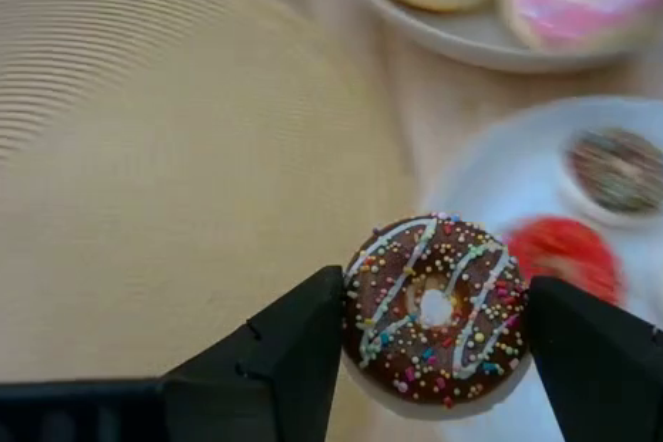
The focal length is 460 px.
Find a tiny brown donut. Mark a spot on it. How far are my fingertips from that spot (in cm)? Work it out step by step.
Where the fingertips would meet: at (440, 289), depth: about 11.0 cm
Tiny brown donut: at (434, 309), depth: about 10.4 cm
Ahead = object depth - fingertip depth = 10.4 - 11.0 = -0.6 cm
Right of the fingertips: about -0.2 cm
Down from the fingertips: about 0.3 cm
Straight-line distance = sqrt(ahead^2 + right^2 + down^2) = sqrt((-0.6)^2 + (-0.2)^2 + 0.3^2) = 0.7 cm
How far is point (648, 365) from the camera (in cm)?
6.4
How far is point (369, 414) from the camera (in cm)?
15.6
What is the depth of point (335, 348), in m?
0.093
